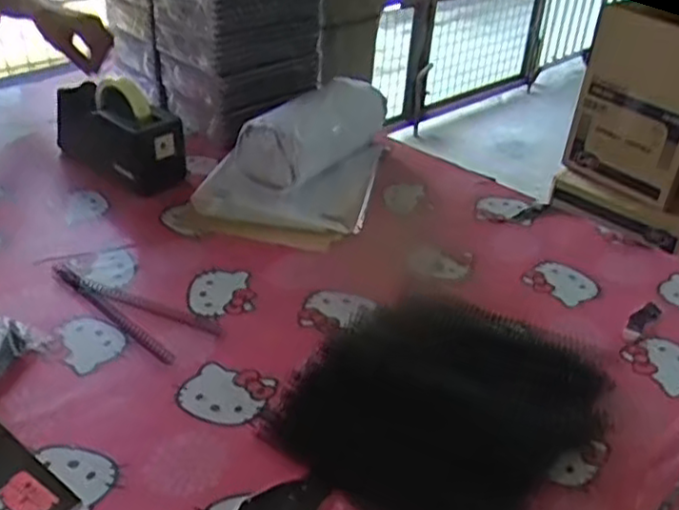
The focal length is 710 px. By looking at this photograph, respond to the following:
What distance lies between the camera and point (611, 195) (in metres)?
1.957

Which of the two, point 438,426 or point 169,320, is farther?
point 169,320

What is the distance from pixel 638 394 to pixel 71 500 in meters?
0.495

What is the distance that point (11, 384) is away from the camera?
2.090 feet

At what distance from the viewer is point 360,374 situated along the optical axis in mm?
611

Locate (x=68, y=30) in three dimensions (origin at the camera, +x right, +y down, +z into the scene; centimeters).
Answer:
(-39.5, -32.7, 102.7)

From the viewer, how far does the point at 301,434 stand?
59.3 cm

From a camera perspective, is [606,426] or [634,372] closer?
[606,426]

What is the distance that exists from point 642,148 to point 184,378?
162.1 centimetres

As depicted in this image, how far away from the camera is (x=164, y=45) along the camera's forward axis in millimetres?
1082

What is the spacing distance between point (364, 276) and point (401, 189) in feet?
0.569

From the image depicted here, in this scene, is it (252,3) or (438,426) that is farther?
(252,3)

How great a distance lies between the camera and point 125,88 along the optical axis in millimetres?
933

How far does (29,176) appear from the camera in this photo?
3.916ft

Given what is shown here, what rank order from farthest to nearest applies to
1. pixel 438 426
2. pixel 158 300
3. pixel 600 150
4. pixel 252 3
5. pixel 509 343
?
pixel 600 150 > pixel 252 3 > pixel 158 300 > pixel 509 343 > pixel 438 426

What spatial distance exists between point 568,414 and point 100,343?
43.8 cm

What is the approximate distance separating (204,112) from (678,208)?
4.293 feet

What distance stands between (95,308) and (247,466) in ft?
0.887

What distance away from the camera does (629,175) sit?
1.934 metres

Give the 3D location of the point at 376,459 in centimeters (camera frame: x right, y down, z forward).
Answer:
(3.0, 16.4, 56.8)

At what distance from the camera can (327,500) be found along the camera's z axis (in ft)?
1.813

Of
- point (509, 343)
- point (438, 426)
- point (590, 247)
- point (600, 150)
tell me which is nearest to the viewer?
point (438, 426)

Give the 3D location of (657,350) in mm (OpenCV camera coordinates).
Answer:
(322, 96, 715)
